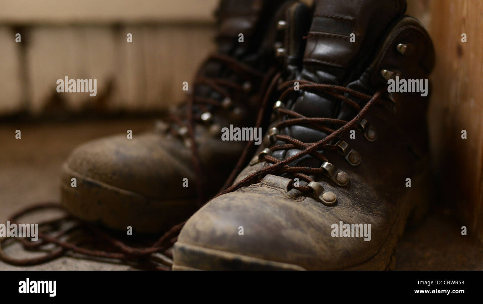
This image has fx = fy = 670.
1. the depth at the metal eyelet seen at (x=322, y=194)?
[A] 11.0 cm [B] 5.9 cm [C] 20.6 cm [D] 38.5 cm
D
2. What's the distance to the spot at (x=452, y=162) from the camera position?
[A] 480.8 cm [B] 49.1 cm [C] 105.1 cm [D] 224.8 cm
B
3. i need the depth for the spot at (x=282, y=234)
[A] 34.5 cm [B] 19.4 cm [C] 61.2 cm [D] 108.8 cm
A
